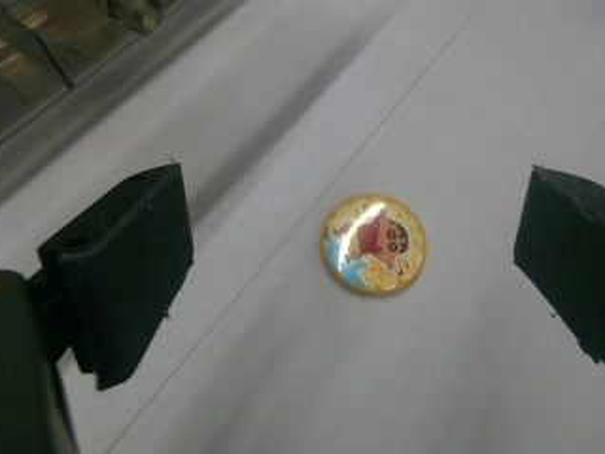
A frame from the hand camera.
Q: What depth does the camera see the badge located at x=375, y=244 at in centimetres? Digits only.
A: 16.7
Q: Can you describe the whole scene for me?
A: A round badge with a yellow rim and a cartoon character on it lies on a pale surface crossed by thin lines. Dark gripper fingers reach in from the left and right sides. Part of a shiny, see-through or metallic-looking object shows in the top left corner.
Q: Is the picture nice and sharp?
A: No, it looks rather soft and grainy.
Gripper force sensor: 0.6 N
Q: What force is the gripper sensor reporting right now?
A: 0.6 N
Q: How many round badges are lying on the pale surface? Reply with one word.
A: One
